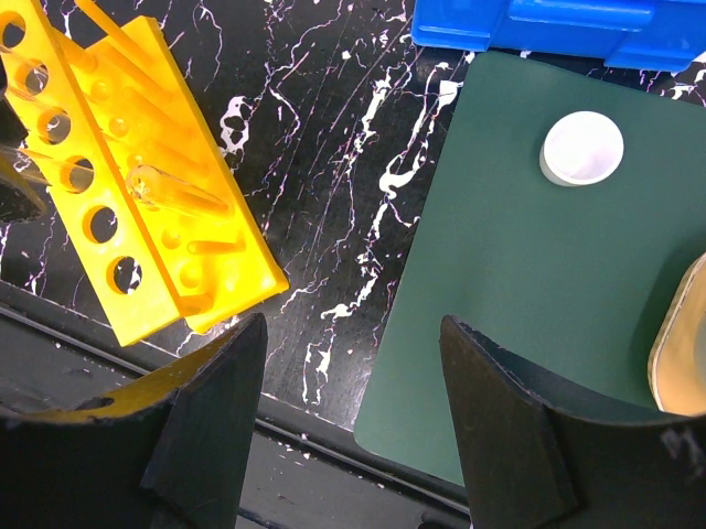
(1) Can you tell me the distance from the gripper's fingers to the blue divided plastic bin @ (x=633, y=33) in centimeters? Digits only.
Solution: 25.7
